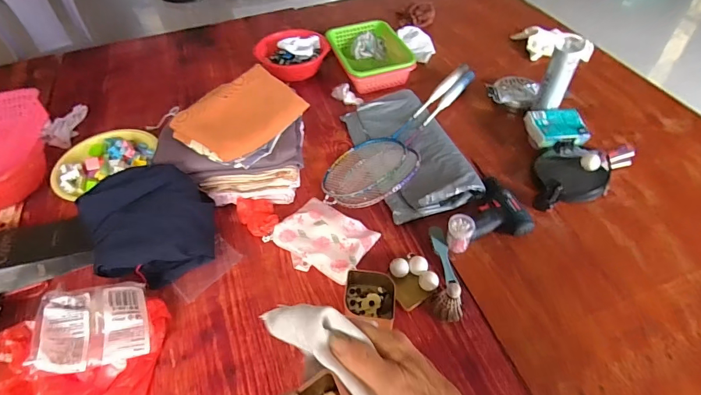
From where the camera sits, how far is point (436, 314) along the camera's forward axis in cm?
78.4

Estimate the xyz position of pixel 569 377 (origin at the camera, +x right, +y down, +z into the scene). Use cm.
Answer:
(39.1, 32.2, 70.8)

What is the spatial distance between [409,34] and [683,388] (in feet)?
3.984

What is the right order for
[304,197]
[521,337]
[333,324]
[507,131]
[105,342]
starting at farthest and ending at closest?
1. [507,131]
2. [304,197]
3. [521,337]
4. [105,342]
5. [333,324]

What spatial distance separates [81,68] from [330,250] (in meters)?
1.227

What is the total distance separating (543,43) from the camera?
1321 millimetres

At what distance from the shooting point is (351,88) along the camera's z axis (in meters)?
1.222

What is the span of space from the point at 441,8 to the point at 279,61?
695mm

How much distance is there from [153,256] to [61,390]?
256 millimetres

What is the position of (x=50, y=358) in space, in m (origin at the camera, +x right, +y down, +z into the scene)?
(-0.477, 0.256, 0.629)

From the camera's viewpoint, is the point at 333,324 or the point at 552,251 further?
the point at 552,251

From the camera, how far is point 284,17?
5.505 feet

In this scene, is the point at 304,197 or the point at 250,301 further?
the point at 304,197

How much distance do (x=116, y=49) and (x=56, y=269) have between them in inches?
38.74

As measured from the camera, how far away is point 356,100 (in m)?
1.207

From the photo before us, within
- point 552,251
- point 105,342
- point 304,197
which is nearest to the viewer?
point 105,342

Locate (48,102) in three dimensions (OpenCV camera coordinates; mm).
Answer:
(-975, -307, 1277)

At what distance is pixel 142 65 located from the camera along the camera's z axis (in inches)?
56.34

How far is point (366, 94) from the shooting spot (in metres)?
1.235

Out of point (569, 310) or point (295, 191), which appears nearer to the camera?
point (569, 310)

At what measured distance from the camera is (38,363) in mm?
619

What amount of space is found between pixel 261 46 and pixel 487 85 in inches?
29.45

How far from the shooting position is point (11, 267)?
842 mm
